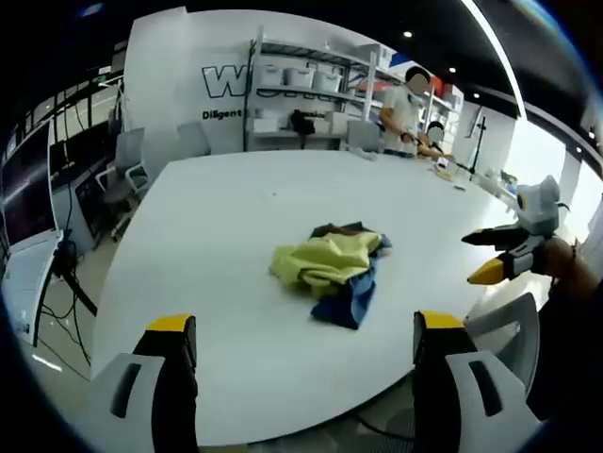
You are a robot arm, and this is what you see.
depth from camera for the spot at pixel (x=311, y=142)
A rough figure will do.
281cm.
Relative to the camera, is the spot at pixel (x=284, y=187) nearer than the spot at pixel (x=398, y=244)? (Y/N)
N.
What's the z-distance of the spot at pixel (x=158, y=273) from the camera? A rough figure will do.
32cm.
